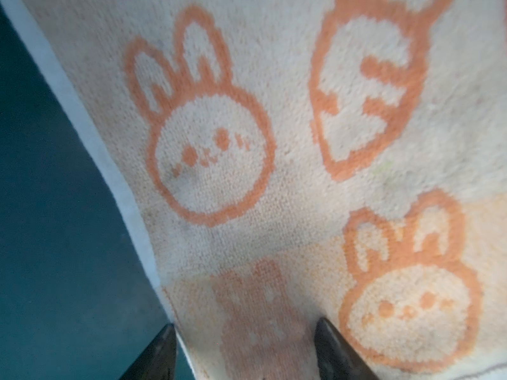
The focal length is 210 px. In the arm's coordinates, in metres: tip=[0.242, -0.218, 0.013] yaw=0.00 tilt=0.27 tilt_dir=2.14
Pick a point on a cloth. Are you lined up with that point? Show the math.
Cloth: at (319, 145)
Spot straight below the gripper: (244, 322)
Error right in the picture ≈ 0.026 m
Error up in the picture ≈ 0.072 m
Picture right, in the arm's axes = (cos(yaw), sin(yaw)) = (cos(0.00), sin(0.00)) = (1.000, 0.000)
Picture up, in the arm's axes = (-sin(yaw), cos(yaw)) = (0.000, 1.000)
Move = error right * picture right + error up * picture up = 0.026 * (1.000, 0.000) + 0.072 * (0.000, 1.000) = (0.026, 0.072) m
Goal = tip + move = (0.242, -0.218) + (0.026, 0.072) = (0.268, -0.146) m
Length of the move = sqrt(0.026^2 + 0.072^2) = 0.077 m
Lined up (within 0.02 m)? 0.077 >= 0.02, so no
